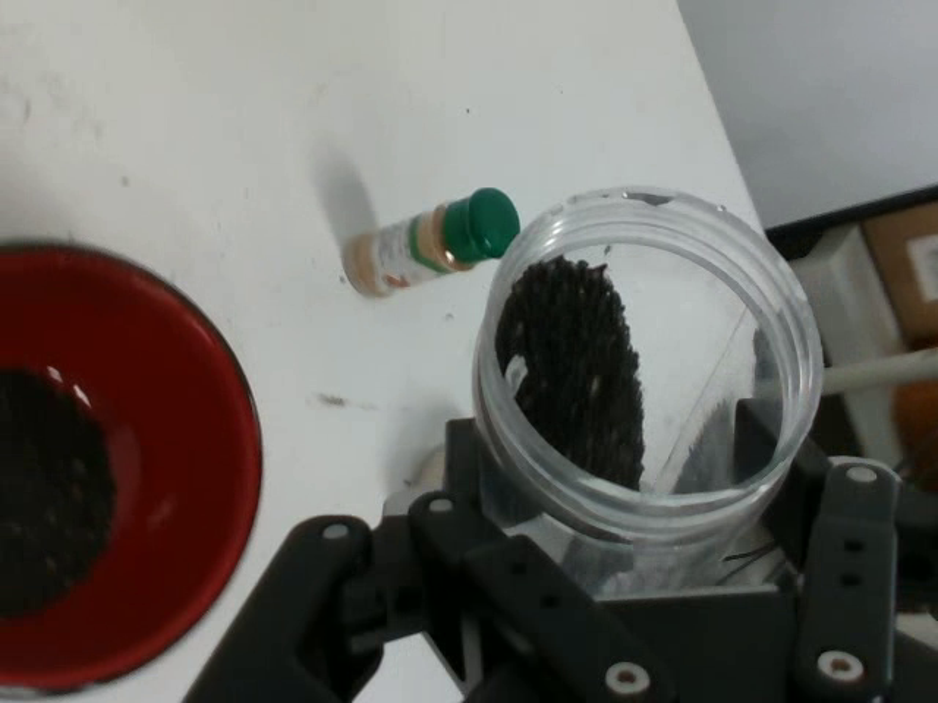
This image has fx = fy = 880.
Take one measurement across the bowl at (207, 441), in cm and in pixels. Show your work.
True span ≈ 14.9 cm
Opposite edges: (131, 262), (131, 671)
Span in pixels = 671 − 262 = 409 px
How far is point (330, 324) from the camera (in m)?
0.484
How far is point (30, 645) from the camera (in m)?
0.309
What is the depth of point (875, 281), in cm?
137.8
